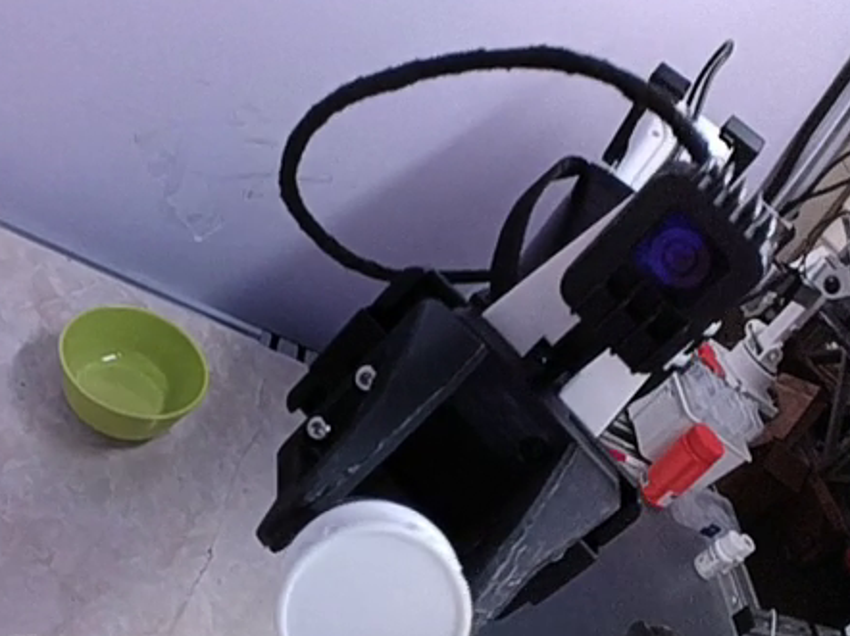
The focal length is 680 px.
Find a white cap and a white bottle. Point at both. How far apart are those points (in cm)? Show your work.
White cap: at (374, 602), depth ~ 9.3 cm
White bottle: at (733, 548), depth ~ 67.3 cm
Gap across the image ~ 51.0 cm
Depth gap = 67.3 - 9.3 = 58.0 cm
Straight-line distance = sqrt(gap across the image**2 + depth gap**2) = sqrt(51.0**2 + 58.0**2) = 77.2 cm
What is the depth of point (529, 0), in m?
0.517
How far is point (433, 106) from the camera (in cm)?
58.2
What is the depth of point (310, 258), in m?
0.684
